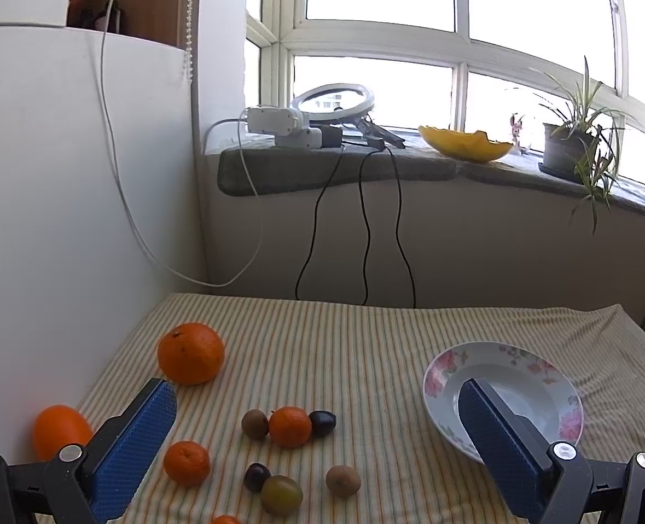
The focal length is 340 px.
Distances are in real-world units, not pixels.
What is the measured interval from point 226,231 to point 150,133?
246mm

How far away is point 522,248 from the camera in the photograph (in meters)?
0.584

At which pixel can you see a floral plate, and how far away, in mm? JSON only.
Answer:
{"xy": [539, 384], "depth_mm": 297}

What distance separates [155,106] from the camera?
0.412 m

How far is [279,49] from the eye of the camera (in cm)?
109.3

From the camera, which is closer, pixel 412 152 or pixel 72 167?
pixel 72 167

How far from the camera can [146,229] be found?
0.431 metres

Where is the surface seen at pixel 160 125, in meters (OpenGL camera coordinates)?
(-0.241, 0.208, -0.434)

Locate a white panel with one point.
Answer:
(23, 193)

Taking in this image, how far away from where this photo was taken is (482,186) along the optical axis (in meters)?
0.545

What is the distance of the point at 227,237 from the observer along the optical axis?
614 mm

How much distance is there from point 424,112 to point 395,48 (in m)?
0.284

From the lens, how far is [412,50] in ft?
3.502

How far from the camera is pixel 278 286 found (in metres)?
0.634

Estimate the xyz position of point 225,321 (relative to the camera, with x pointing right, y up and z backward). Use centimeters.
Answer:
(-13.0, -7.9, -43.0)

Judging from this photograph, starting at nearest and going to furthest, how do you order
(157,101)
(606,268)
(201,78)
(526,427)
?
(526,427) → (157,101) → (201,78) → (606,268)

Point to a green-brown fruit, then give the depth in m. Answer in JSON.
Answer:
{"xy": [282, 494], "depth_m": 0.198}

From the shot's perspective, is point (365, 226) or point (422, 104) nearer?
point (365, 226)

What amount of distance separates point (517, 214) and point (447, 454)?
48.1cm

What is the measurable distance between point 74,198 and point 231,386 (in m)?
0.264
